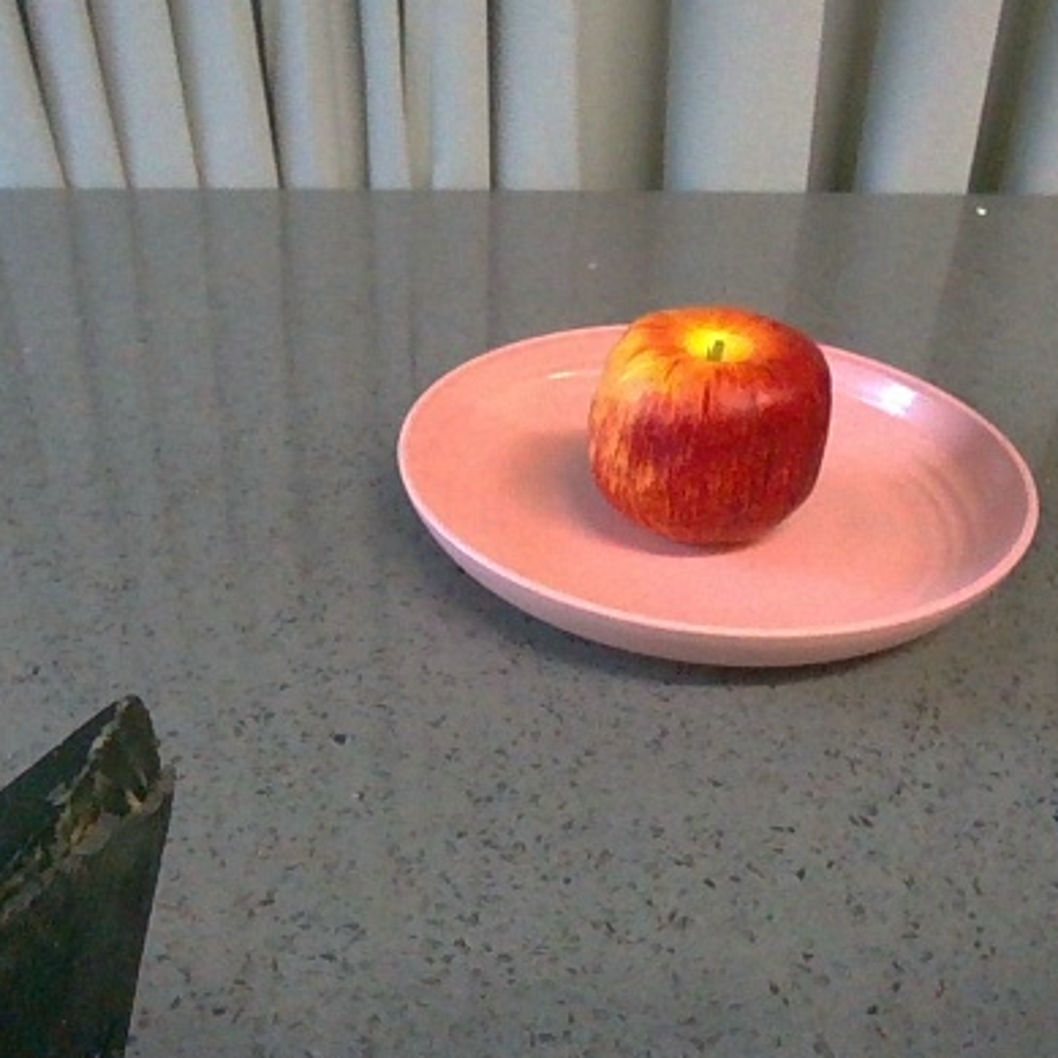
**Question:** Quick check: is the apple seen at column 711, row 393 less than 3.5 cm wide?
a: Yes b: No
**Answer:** b: No

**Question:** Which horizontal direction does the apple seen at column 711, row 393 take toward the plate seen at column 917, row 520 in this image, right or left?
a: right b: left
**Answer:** a: right

